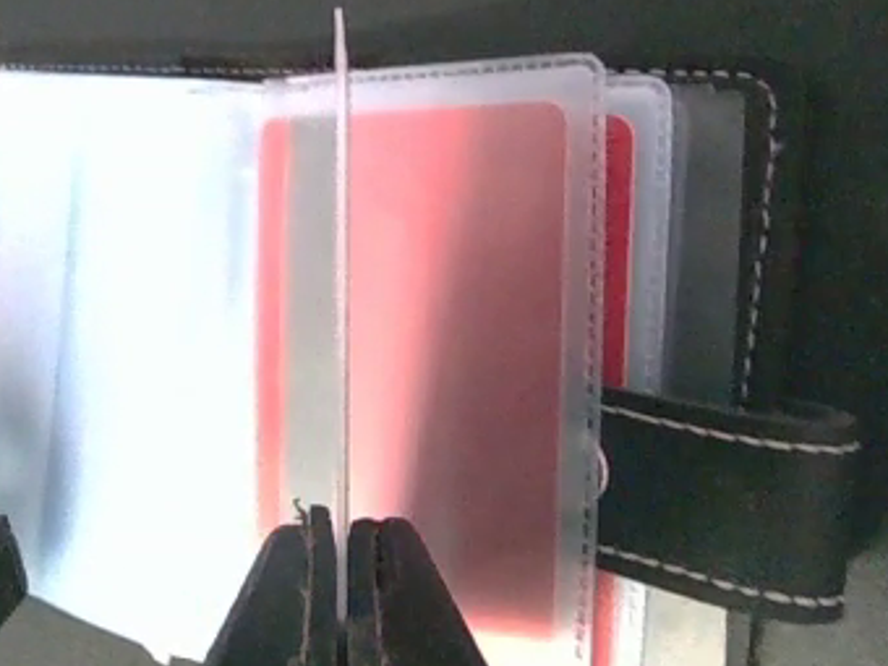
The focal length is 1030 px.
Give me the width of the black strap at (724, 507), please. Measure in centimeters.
2.6 cm.
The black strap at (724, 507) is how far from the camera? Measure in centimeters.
11.3 cm.
